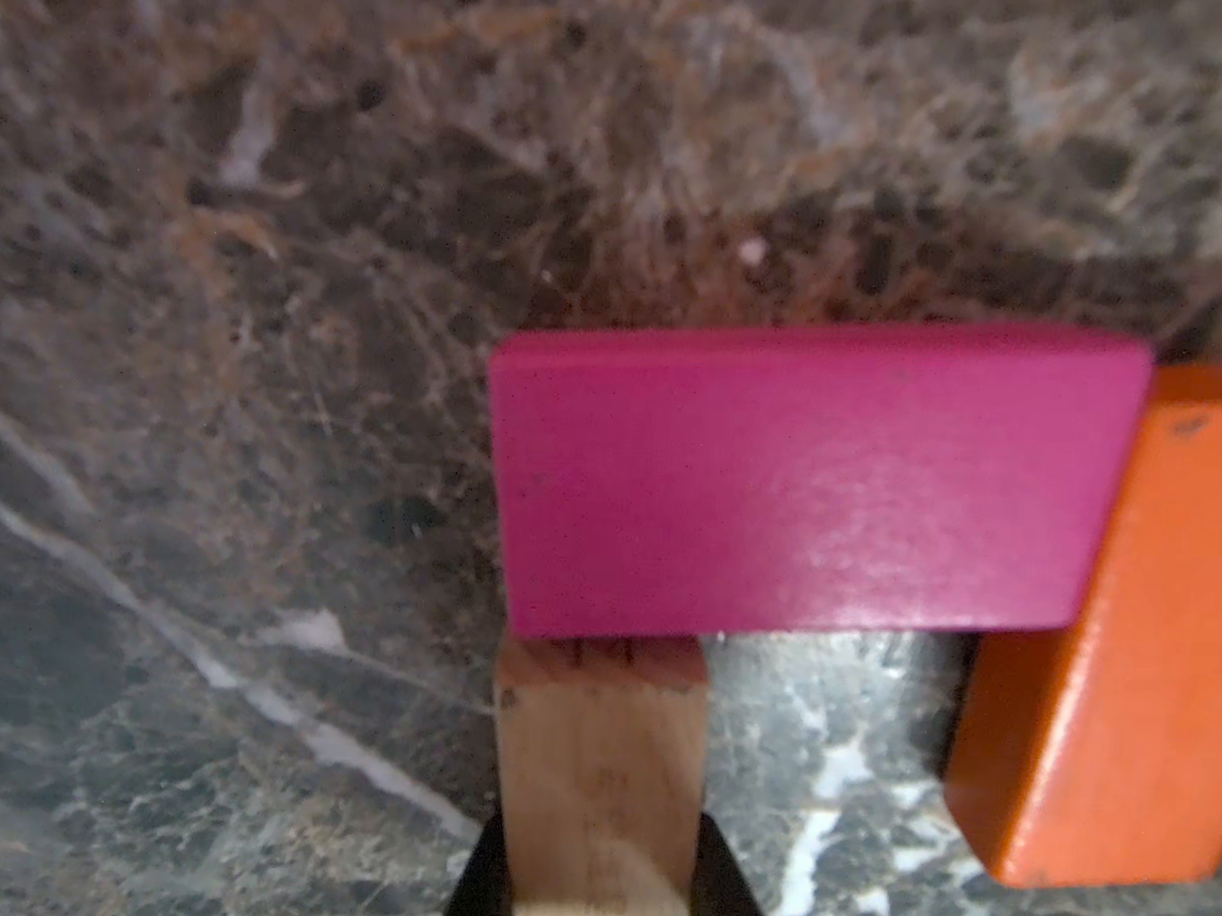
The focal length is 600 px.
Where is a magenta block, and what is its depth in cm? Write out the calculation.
Position in the image: (816, 477)
Endpoints: (498, 485), (1119, 474)
Size in the image = √((1119 - 498)² + (485 - 474)²) = 621 px
True size ≈ 6.0 cm
Depth = focal length × true size / size in the image = 600 × 6.0 / 621 = 5.8 cm
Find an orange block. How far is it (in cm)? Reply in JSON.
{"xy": [1121, 727], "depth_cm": 6.9}
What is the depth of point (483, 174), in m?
0.062
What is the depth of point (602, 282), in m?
0.066
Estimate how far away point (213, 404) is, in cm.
7.2
